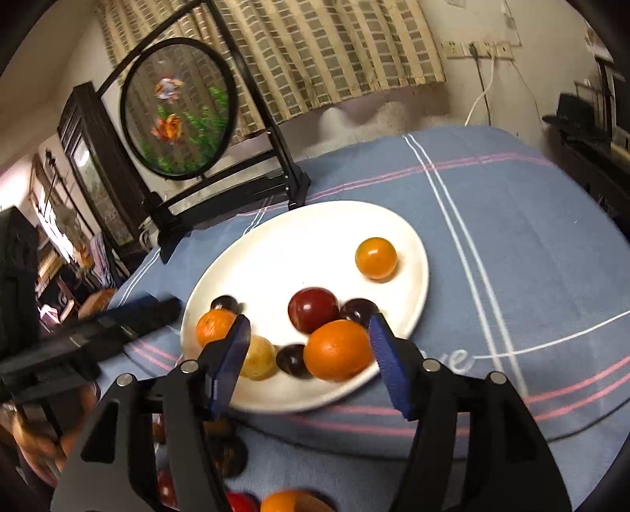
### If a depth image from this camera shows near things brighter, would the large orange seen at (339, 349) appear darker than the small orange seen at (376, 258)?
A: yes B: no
B

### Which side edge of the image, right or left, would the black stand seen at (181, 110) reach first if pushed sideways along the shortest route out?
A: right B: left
B

